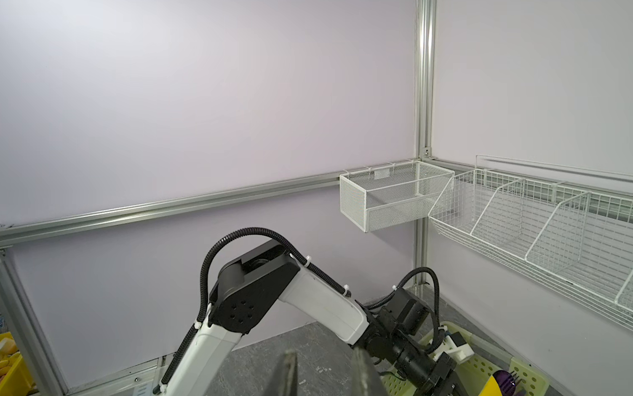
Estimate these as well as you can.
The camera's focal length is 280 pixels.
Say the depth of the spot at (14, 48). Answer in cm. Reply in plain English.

The spot at (14, 48) appears at a camera distance of 52.4 cm.

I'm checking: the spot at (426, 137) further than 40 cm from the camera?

Yep

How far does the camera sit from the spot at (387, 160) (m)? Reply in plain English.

The spot at (387, 160) appears at a camera distance of 0.838 m.

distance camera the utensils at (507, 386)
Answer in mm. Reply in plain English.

The range from the camera to the utensils at (507, 386) is 509 mm.

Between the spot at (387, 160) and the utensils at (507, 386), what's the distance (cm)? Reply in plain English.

The distance separating the spot at (387, 160) and the utensils at (507, 386) is roughly 55.9 cm.

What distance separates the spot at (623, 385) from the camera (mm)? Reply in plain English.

From where the picture was taken, the spot at (623, 385) is about 490 mm away.

